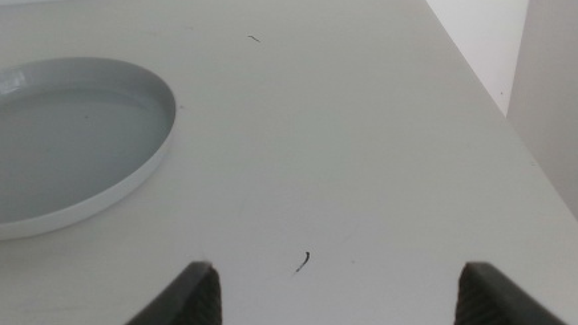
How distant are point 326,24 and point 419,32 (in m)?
0.084

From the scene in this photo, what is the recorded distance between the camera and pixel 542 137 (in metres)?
0.676

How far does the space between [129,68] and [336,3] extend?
0.224m

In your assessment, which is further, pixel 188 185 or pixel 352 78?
pixel 352 78

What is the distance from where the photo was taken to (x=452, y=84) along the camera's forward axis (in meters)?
0.458

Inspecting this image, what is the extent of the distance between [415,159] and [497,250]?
8.6cm

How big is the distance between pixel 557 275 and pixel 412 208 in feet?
0.279

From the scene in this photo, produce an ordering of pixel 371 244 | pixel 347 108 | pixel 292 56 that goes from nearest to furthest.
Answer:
pixel 371 244
pixel 347 108
pixel 292 56

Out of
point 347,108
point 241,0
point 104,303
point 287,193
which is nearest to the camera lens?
point 104,303

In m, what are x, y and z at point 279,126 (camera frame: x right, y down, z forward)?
(-0.007, -0.025, 0.426)

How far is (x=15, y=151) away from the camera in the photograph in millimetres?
415

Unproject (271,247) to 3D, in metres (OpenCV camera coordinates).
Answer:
(-0.010, 0.047, 0.338)

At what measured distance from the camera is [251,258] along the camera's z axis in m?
0.333

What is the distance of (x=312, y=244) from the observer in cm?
33.8

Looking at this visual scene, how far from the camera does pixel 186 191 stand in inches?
14.85

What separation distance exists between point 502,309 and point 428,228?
0.253 m

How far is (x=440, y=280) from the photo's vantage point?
31.4 centimetres

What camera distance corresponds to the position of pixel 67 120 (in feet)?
1.445

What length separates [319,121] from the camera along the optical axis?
42.8cm

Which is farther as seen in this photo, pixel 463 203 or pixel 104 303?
pixel 463 203

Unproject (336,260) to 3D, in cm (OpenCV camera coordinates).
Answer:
(2.6, 5.3, 32.8)

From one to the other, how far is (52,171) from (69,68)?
11.3cm

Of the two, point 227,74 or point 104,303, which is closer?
point 104,303
